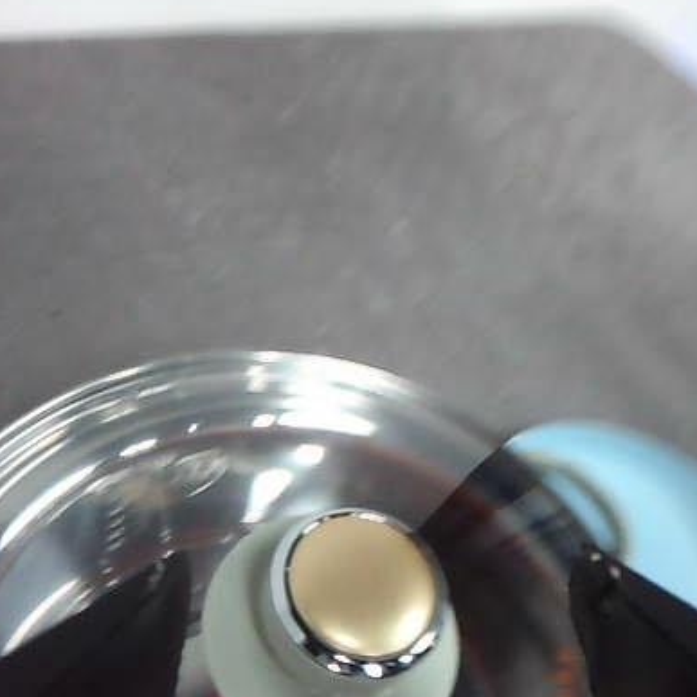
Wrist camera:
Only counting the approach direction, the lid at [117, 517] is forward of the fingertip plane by 0.151 m.
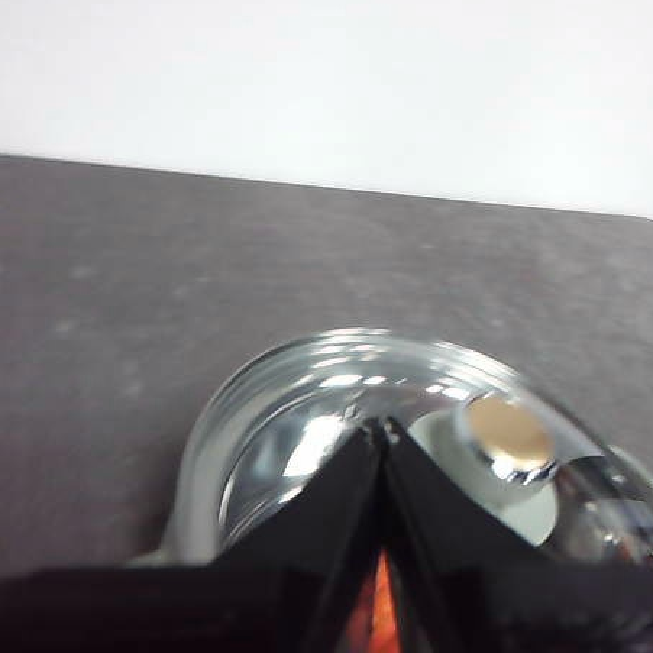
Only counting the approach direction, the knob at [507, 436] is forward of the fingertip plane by 0.106 m.
